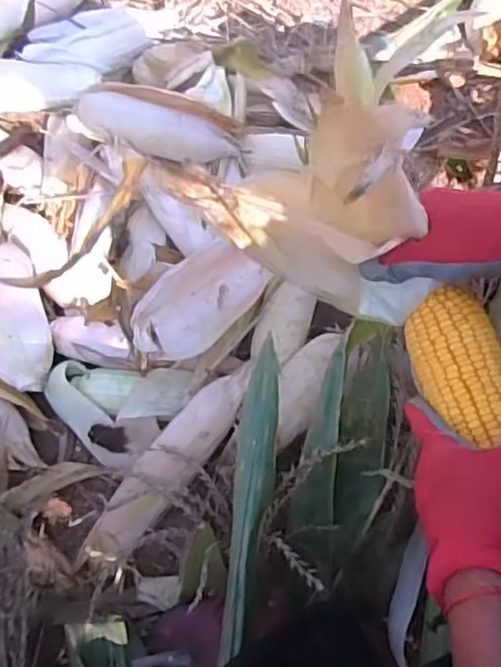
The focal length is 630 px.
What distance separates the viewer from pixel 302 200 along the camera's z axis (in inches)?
15.35

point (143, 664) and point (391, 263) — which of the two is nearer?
point (391, 263)

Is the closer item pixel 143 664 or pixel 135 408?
pixel 143 664

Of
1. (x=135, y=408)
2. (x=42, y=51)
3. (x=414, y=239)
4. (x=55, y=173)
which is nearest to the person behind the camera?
(x=414, y=239)

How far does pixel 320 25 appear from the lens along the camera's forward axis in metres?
0.995

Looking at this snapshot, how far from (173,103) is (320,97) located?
21.2cm

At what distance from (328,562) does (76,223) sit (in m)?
0.507

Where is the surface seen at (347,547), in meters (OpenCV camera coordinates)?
(0.097, 0.212, 0.616)

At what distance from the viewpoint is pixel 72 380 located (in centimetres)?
76.4

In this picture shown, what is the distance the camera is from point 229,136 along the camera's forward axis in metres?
0.771

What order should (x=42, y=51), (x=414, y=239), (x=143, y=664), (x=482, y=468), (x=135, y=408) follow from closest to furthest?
(x=482, y=468)
(x=414, y=239)
(x=143, y=664)
(x=135, y=408)
(x=42, y=51)

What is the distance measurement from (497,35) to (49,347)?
2.622 ft

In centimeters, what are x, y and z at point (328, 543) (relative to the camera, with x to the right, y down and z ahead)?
(7.9, 20.7, 61.7)

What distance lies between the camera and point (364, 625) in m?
0.590

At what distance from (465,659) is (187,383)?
467 millimetres

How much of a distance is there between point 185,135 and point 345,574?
1.747 ft

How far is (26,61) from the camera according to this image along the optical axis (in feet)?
3.104

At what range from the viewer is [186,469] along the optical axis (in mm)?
661

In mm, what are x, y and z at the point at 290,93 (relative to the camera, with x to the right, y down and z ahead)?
(58, -332, 879)

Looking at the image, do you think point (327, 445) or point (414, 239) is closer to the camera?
point (414, 239)

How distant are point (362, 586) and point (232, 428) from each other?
0.690 ft

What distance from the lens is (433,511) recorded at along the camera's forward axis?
364mm

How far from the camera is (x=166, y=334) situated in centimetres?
72.0
